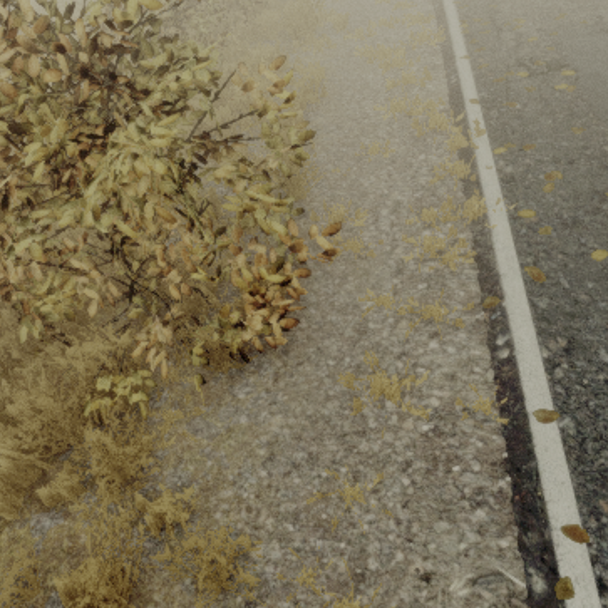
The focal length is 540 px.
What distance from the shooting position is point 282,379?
450 cm

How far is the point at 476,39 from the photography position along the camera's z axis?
850cm

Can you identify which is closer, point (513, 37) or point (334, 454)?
point (334, 454)

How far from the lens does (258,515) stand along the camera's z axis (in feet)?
12.2

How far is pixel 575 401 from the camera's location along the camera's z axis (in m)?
3.89

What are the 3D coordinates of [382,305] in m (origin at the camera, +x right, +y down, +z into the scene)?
(0.70, 0.01, 4.97)

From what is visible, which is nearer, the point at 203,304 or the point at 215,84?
the point at 215,84

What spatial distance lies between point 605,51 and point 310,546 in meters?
7.44

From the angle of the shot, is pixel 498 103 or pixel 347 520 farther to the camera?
pixel 498 103

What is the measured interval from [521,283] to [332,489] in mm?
2402

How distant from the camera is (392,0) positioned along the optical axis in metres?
10.9

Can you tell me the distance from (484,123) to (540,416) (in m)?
4.17

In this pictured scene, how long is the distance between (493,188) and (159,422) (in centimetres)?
408

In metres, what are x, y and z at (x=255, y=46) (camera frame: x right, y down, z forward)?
(-0.99, -5.09, 10.40)

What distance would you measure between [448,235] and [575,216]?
3.70 feet

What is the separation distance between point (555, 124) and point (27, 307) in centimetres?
596

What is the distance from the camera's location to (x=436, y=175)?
6.08m

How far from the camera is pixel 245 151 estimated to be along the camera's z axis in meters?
6.70

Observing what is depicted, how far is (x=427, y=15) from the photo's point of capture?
9896 mm

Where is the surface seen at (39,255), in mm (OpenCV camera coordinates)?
(-1620, -298, 3129)

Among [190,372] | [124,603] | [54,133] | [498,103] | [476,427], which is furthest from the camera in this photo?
[498,103]

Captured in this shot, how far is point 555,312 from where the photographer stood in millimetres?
4466

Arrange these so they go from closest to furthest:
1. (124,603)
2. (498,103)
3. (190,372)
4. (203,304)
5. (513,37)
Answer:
(124,603), (190,372), (203,304), (498,103), (513,37)
